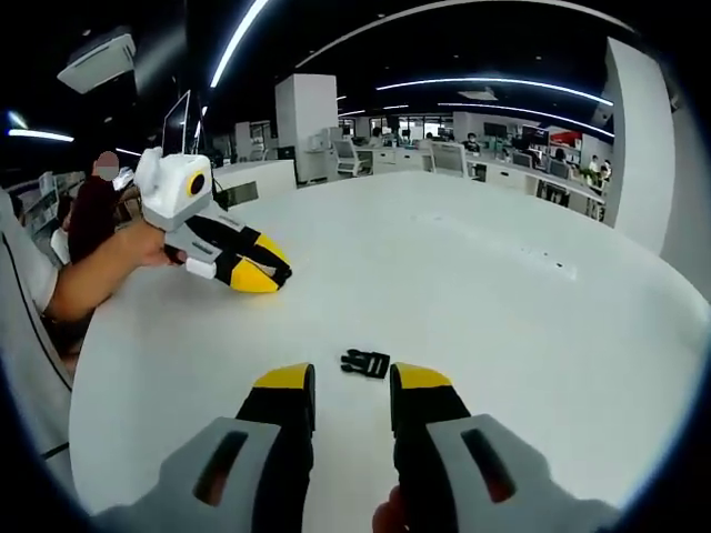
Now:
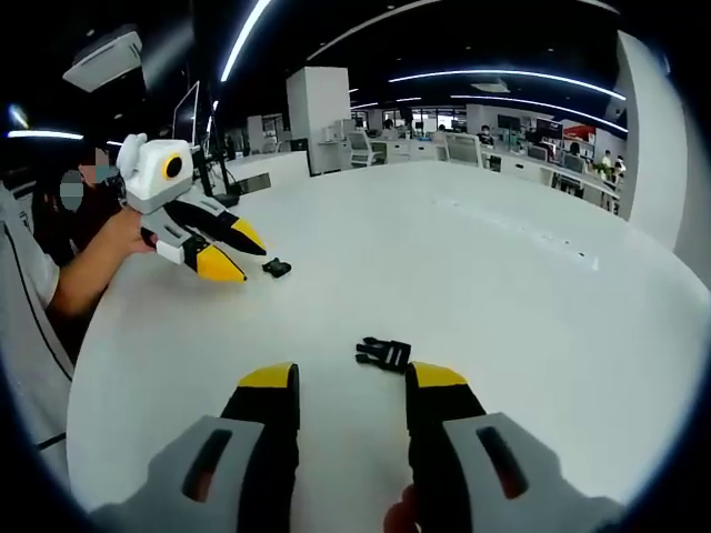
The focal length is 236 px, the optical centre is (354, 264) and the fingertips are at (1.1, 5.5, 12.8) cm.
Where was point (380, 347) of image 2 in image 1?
[362, 358]
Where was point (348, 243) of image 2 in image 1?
[335, 258]
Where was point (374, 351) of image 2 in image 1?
[357, 362]
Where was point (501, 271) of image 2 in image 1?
[480, 285]
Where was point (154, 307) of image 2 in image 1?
[161, 316]
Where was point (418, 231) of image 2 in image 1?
[401, 246]
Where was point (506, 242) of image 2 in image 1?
[486, 257]
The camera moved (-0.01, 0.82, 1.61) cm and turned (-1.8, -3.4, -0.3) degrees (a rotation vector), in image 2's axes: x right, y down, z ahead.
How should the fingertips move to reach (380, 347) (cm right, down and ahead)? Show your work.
Same point in image 1: (362, 358)
Lens distortion: small
Without the rotation = (362, 358) rotated by (1.8, 3.4, 0.3) degrees = (375, 350)
Parallax in x = 375 − 380 = -5 px, too small to triangulate
Depth ≈ 13.8 cm
Right of the camera ≈ 1.6 cm
Down from the camera ≈ 5.1 cm
From the fingertips = (right, down, depth) − fingertips = (1.6, 5.1, 13.8) − (1.1, 5.5, 12.8) = (0.5, -0.4, 1.0) cm
Between the fingers? maybe
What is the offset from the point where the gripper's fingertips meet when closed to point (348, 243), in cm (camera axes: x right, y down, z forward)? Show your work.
Same point in image 1: (335, 258)
Lens distortion: small
Without the rotation = (335, 258) rotated by (1.8, 3.4, 0.3) degrees = (349, 251)
Parallax in y = 251 − 243 = 8 px, too small to triangulate
Depth ≈ 27.1 cm
Right of the camera = (x − centre x) × depth ÷ focal length = (348 − 354) × 27.1 ÷ 236 = -0.7 cm
Down from the camera = (y − centre y) × depth ÷ focal length = (243 − 264) × 27.1 ÷ 236 = -2.4 cm
From the fingertips = (right, down, depth) − fingertips = (-0.7, -2.4, 27.1) − (1.1, 5.5, 12.8) = (-1.8, -7.9, 14.3) cm
Between the fingers? no
